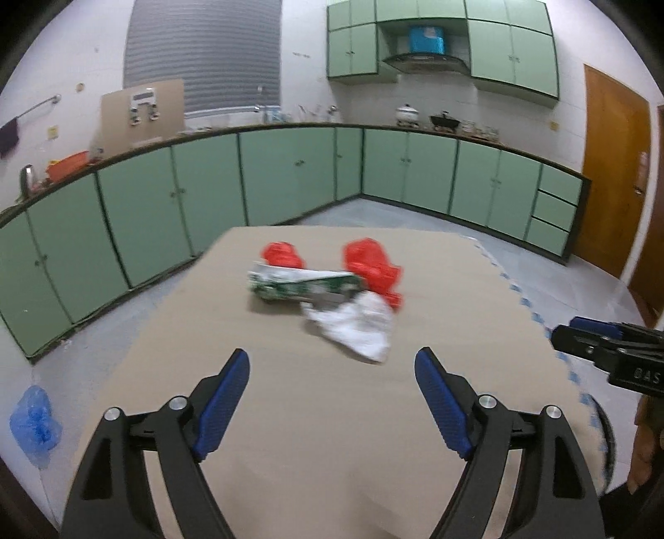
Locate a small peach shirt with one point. Small peach shirt not visible.
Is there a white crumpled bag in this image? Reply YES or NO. YES.
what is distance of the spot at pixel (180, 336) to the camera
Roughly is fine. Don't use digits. Twenty-seven centimetres.
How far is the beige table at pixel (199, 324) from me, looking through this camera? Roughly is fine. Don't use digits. Twenty-nine centimetres.
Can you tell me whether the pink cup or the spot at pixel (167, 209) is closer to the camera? Not in this picture.
